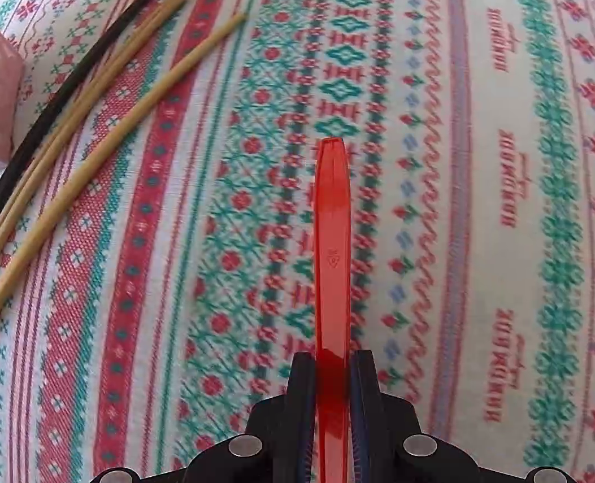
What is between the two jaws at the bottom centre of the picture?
It is a long, thin red plastic piece that looks like the handle of a utensil.
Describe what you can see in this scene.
A dark gripper holds a long red plastic piece above a cloth with red, green and blue patterns. Some thin wooden sticks and a black stick or cable lie at the upper left, and part of a pink object shows at the left edge.
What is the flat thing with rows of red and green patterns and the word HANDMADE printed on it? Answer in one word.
Tablecloth
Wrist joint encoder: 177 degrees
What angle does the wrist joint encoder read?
177 degrees
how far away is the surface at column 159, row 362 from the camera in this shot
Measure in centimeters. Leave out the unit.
13.3
